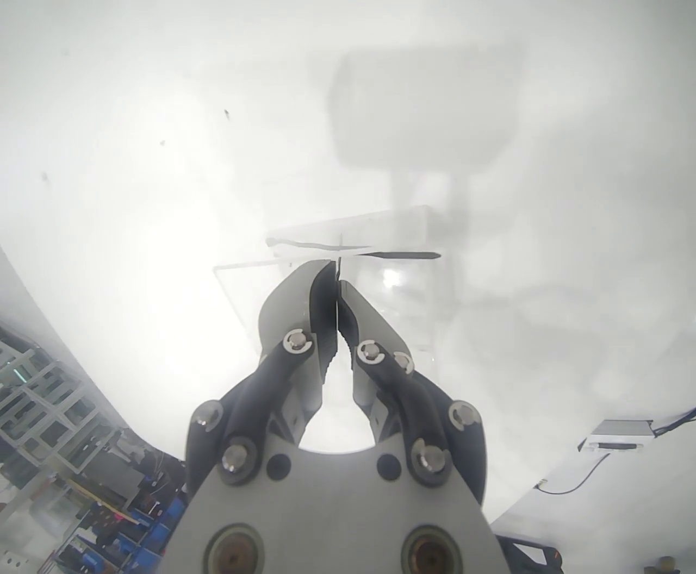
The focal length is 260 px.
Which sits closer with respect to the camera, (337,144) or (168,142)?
(337,144)

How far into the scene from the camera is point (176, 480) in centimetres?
295.6

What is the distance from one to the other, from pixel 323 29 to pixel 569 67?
0.293 ft

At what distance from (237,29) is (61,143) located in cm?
16.3

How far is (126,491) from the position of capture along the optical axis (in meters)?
2.782

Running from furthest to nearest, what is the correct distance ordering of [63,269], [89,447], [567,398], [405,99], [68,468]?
[89,447], [68,468], [63,269], [567,398], [405,99]

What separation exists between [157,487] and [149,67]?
4222 mm

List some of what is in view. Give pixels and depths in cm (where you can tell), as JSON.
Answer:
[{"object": "thin black zip tie", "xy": [392, 254]}, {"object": "table", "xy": [119, 142], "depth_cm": 15.0}, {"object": "clear fixture", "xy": [380, 216]}]

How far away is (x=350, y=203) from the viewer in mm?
128

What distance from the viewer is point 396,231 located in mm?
129

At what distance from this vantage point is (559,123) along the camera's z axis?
88 millimetres

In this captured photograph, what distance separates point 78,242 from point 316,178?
9.40 inches

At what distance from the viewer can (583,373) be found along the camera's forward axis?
0.139 m

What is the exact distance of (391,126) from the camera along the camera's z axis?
0.347ft

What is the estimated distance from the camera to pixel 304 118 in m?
0.114

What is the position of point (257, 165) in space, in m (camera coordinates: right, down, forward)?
(-0.042, -0.062, 0.132)

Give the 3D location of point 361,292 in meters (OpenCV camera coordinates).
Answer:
(0.014, 0.003, 0.154)

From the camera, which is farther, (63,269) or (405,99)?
(63,269)
